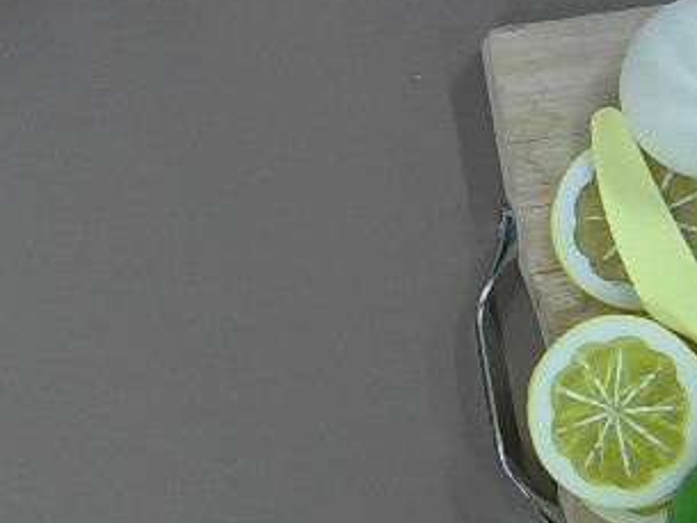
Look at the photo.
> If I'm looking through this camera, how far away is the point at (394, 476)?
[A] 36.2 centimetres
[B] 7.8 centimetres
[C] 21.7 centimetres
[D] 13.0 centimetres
[A]
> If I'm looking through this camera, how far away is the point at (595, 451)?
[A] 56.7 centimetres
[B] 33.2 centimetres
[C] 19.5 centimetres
[B]
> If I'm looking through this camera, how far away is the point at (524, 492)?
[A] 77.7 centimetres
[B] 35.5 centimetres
[B]
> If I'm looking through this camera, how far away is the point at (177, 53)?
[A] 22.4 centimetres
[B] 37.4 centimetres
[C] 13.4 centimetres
[B]
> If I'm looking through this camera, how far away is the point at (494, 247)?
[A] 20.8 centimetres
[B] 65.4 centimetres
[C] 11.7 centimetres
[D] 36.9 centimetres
[D]
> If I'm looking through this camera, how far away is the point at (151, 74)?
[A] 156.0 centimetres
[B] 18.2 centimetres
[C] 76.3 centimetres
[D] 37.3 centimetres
[D]
